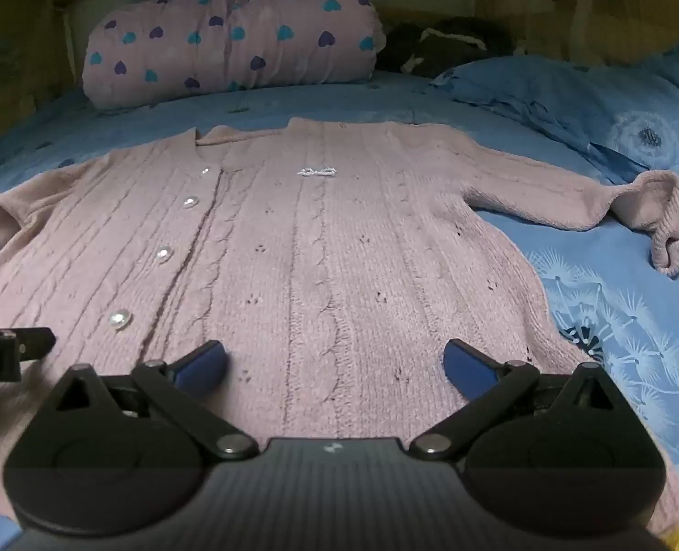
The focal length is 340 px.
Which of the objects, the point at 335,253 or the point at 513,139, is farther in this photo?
the point at 513,139

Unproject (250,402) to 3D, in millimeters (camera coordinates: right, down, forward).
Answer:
(-36, 52, 128)

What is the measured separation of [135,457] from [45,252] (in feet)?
0.90

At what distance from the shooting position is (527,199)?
25.7 centimetres

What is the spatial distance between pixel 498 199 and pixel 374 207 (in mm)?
103

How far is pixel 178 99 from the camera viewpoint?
2.533 feet

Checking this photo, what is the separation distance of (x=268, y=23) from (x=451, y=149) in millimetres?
645

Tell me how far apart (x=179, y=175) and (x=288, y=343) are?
0.833ft

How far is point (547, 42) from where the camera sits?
0.68 meters

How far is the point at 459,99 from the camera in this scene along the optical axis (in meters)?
0.64

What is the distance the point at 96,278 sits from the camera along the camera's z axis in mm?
188

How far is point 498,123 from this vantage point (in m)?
0.51

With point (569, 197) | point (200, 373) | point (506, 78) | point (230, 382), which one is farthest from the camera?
point (506, 78)

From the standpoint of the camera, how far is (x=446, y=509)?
0.138ft

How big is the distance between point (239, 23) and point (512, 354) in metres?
0.90

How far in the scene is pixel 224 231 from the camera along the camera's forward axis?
0.23 metres

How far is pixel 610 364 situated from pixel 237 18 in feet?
3.10

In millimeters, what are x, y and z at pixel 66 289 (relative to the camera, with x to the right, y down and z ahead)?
(-187, 11, 178)

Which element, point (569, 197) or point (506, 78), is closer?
point (569, 197)

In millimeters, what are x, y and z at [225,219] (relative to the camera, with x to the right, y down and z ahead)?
(-88, -43, 247)

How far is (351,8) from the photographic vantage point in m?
0.64

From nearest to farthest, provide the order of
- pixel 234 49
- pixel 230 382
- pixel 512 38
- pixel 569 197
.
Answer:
pixel 230 382, pixel 569 197, pixel 234 49, pixel 512 38
